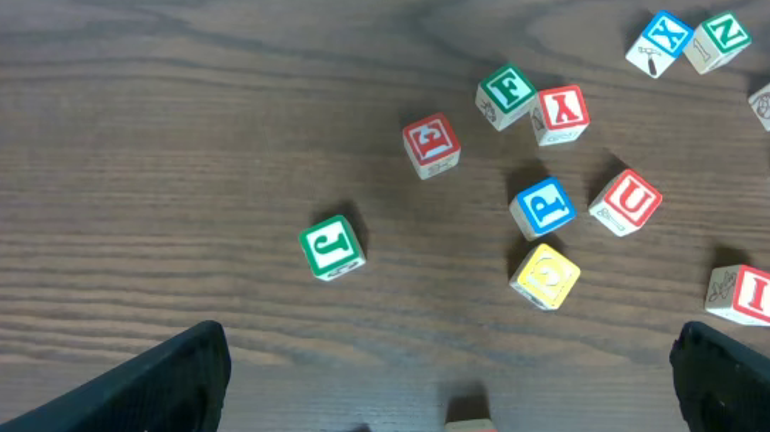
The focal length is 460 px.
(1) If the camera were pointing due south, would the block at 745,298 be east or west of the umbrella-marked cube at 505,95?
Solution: West
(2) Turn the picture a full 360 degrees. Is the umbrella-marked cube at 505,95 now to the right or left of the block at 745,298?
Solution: Left
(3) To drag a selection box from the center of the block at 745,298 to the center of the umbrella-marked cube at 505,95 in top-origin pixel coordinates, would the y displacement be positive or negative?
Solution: Negative
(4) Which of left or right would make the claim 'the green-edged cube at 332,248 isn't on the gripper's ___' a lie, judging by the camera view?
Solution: Left
